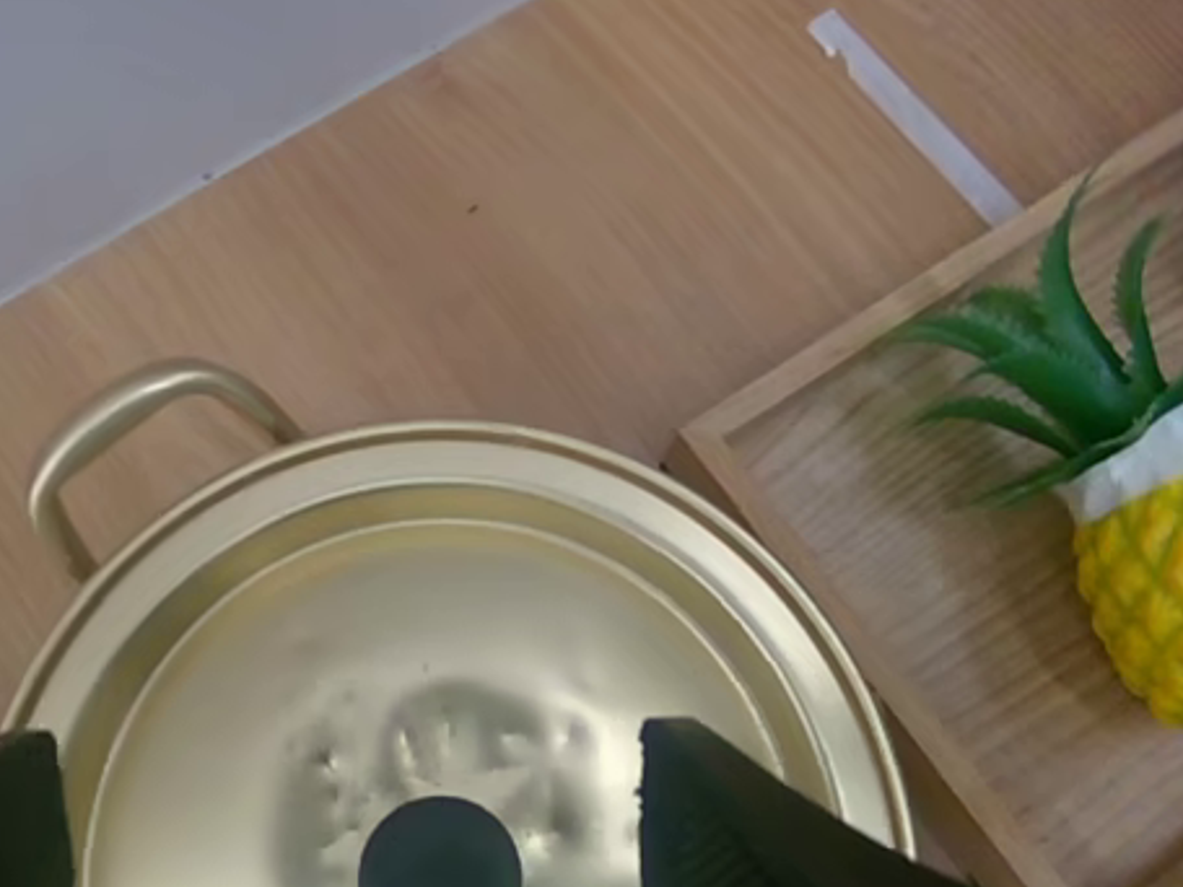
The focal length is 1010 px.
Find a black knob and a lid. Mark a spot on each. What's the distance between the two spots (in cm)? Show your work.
Black knob: at (444, 877), depth: about 15.6 cm
Lid: at (403, 688), depth: about 19.0 cm
Difference in the image plane: about 2.6 cm
Depth difference = 19.0 - 15.6 = 3.4 cm
Total distance = sqrt(difference in the image plane^2 + depth difference^2) = sqrt(2.6^2 + 3.4^2) = 4.3 cm
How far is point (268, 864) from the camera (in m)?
0.182
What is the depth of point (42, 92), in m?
0.245
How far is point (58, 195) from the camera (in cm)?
27.6
